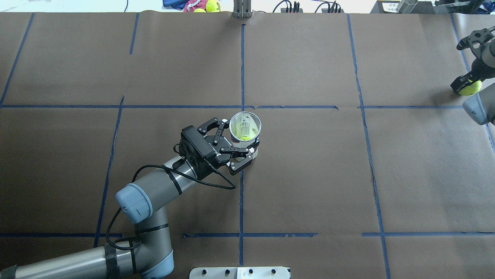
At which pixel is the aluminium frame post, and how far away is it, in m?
(242, 8), 0.992 m
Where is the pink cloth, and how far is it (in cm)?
(192, 5), 115.8 cm
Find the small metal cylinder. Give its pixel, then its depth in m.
(405, 6), 1.072 m
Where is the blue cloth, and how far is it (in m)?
(176, 5), 1.177 m
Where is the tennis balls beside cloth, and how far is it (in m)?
(211, 6), 1.113 m
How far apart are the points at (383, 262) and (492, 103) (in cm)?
48.0
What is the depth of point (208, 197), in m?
0.79
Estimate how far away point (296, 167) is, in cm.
82.4
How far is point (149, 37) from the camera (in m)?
0.99
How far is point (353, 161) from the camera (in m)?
0.83
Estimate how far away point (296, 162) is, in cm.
82.8
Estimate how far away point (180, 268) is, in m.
0.72
